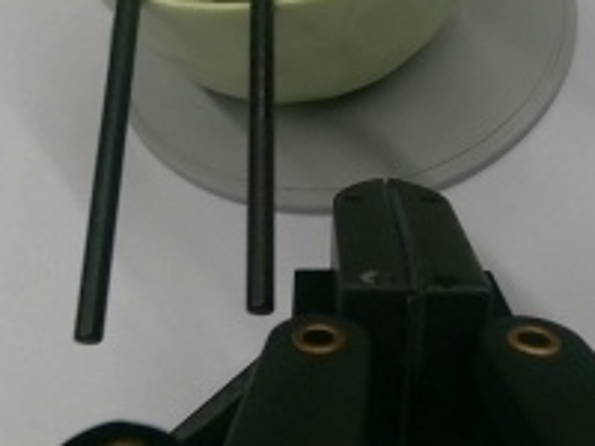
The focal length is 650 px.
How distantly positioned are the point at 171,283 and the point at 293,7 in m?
0.088

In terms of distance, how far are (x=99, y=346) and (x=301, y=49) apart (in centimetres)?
9.8

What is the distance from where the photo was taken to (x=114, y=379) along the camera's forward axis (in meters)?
0.176

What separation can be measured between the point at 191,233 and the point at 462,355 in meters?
0.129

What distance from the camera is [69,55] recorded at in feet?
0.767

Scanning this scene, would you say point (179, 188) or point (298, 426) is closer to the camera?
point (298, 426)

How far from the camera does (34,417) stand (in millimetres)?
175

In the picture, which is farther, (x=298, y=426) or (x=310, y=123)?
(x=310, y=123)

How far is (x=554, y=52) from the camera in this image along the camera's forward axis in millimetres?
200

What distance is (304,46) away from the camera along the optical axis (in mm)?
150

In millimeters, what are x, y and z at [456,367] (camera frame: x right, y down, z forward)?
(19, 17, 76)

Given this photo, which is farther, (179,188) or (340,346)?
(179,188)

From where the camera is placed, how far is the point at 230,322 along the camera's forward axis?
179 millimetres

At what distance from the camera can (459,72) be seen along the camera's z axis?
0.200 metres

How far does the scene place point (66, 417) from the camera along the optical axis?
6.84 inches

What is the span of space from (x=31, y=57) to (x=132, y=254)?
9.5 cm

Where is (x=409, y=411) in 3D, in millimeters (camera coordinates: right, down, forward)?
(14, 23, 79)
